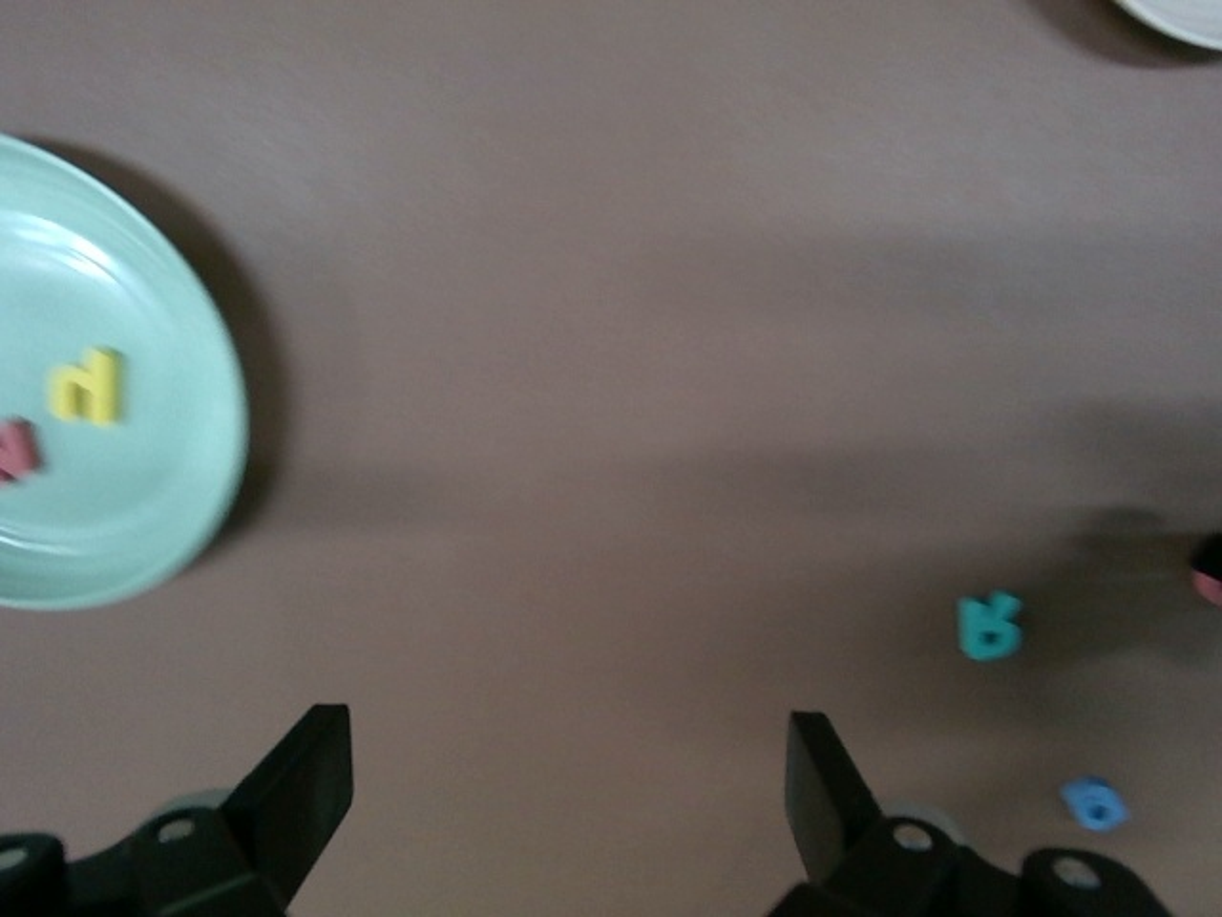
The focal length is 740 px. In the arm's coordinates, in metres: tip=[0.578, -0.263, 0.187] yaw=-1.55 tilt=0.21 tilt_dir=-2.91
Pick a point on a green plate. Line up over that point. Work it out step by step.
Green plate: pixel (128, 495)
Going straight down, the gripper lands at: (575, 481)
Offset right in the image: about -0.204 m
Offset up in the image: about 0.003 m
Image right, in the arm's axes = (cos(yaw), sin(yaw)) = (cos(-1.55), sin(-1.55)) = (0.021, -1.000)
Image up, in the arm's axes = (-sin(yaw), cos(yaw)) = (1.000, 0.021)
Move = offset right * image right + offset up * image up = -0.204 * (0.021, -1.000) + 0.003 * (1.000, 0.021) = (-0.001, 0.204) m
New position = tip + move = (0.578, -0.263) + (-0.001, 0.204) = (0.577, -0.059) m
Length of the move = sqrt((-0.001)^2 + 0.204^2) = 0.204 m
Lined up before the move (within 0.02 m)? 0.204 >= 0.02, so no
